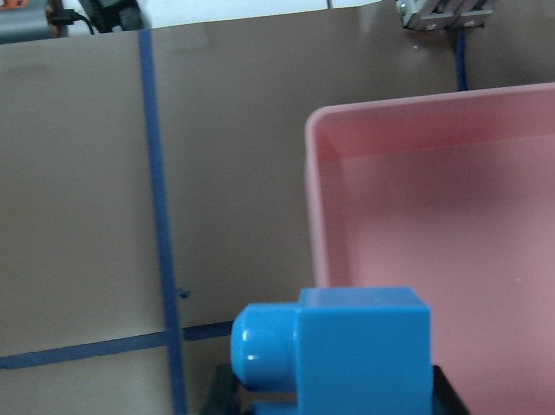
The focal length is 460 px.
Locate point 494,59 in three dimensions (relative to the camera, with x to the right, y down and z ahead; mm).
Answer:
(177, -121, 374)

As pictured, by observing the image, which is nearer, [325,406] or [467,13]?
[325,406]

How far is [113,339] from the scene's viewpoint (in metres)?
0.341

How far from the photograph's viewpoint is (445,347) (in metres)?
0.342

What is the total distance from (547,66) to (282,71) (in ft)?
0.717

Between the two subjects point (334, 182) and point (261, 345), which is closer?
point (261, 345)

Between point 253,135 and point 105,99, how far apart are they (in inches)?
4.56

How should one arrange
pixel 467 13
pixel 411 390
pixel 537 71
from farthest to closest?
pixel 537 71 > pixel 467 13 > pixel 411 390

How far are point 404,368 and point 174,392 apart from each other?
26.1 cm

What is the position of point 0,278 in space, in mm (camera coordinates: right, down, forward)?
(-201, 52, 345)

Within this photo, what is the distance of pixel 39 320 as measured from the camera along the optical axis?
0.342m

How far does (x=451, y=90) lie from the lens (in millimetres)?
370

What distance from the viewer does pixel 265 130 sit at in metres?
0.362

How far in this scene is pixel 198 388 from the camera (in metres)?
0.339

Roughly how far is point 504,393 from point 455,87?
9.49 inches

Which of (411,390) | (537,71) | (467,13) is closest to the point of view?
(411,390)

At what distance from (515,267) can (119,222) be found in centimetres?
30.3

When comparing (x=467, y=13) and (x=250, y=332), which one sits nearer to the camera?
(x=250, y=332)

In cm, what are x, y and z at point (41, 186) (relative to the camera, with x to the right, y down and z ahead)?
(-17.5, -1.6, 35.3)

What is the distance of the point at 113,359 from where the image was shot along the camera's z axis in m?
0.340

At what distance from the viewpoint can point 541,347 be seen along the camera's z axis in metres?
0.345

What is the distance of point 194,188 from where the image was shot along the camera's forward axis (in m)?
0.355

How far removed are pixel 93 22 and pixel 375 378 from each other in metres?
0.401
